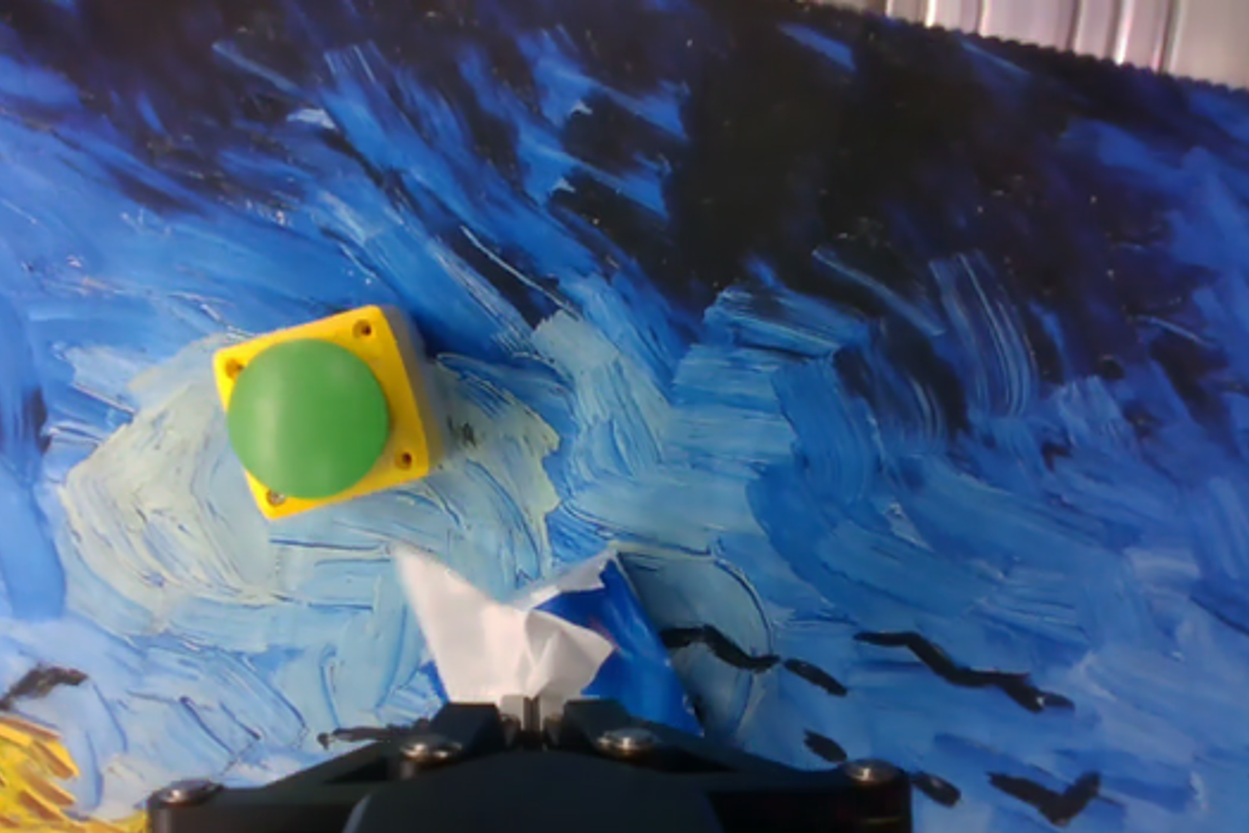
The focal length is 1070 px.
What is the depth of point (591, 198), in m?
0.463
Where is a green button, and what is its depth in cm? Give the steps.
Position in the image: (308, 415)
Endpoints: (250, 361), (364, 475)
Apparent size = sqrt((364 - 250)**2 + (475 - 361)**2) = 161 px
Physical size ~ 5.8 cm
Distance from the camera = focal length * physical size / apparent size = 1070 * 5.8 / 161 = 38.5 cm
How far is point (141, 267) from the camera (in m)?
0.478
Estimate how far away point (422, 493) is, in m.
0.477
